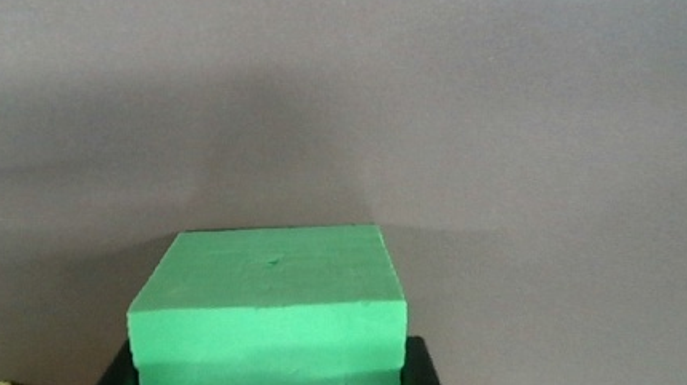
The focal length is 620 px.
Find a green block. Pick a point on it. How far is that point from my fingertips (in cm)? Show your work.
Where the fingertips would meet: pixel (274, 363), depth ≈ 16.4 cm
Green block: pixel (267, 331), depth ≈ 13.3 cm
Ahead = object depth - fingertip depth = 13.3 - 16.4 = -3.1 cm
Right of the fingertips ≈ 0.1 cm
Down from the fingertips ≈ -1.8 cm
Distance = √(ahead² + right² + down²) = √((-3.1)² + 0.1² + (-1.8)²) = 3.6 cm
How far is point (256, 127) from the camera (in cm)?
18.2
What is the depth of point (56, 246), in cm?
19.5
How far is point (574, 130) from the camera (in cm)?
18.0
